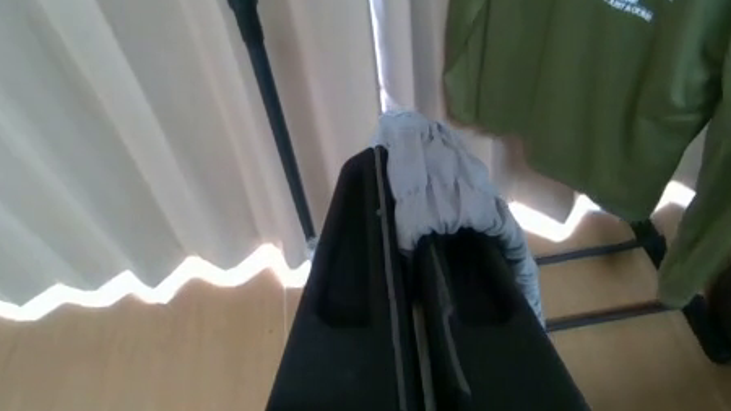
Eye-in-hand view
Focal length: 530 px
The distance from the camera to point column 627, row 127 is 75.3 cm.
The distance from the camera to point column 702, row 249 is 72.5 cm.
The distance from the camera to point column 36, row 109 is 91.5 cm.
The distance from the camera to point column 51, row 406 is 112.9 cm.
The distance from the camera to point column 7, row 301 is 131.8 cm.
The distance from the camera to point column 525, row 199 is 122.8 cm.
